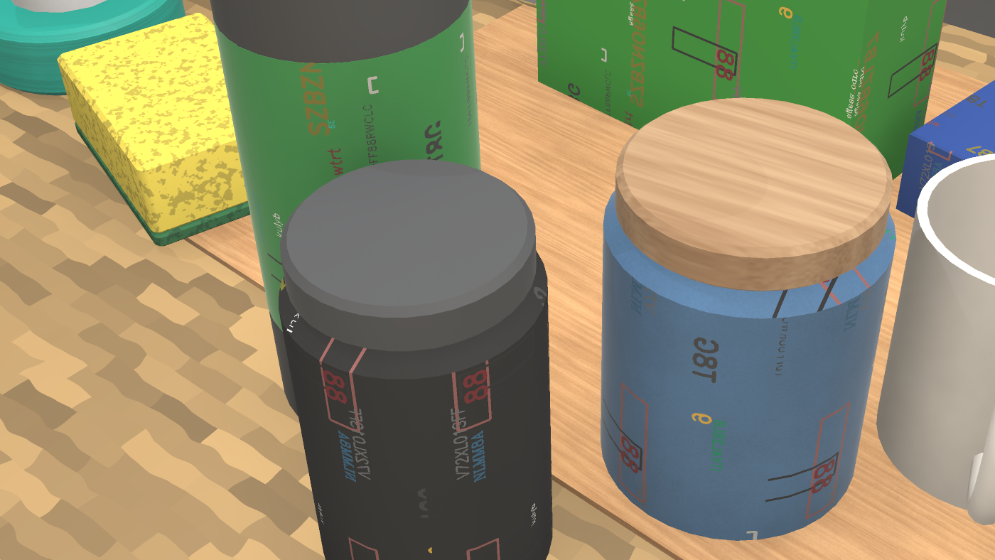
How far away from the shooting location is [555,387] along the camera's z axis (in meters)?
0.491

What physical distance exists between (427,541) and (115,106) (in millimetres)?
274

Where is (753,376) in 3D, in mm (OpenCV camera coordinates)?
(71, 27, 383)

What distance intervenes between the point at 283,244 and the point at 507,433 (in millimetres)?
78

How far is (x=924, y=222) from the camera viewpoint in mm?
410

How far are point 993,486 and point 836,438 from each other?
0.048 m

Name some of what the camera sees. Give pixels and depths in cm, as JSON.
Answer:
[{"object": "sponge", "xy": [160, 125], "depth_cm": 56.0}]

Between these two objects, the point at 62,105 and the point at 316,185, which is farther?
the point at 62,105

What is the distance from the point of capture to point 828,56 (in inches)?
20.40

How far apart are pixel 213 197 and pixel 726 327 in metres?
0.264

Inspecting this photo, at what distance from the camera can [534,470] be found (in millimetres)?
395

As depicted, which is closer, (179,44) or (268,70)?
(268,70)

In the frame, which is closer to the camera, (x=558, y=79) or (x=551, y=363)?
(x=551, y=363)

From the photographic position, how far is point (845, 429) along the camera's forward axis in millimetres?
413

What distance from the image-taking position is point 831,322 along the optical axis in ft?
1.232

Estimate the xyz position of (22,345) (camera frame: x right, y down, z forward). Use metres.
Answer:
(-0.180, 0.025, 0.524)

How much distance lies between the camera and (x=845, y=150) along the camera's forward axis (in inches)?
15.49

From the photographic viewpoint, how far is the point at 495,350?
1.157 ft
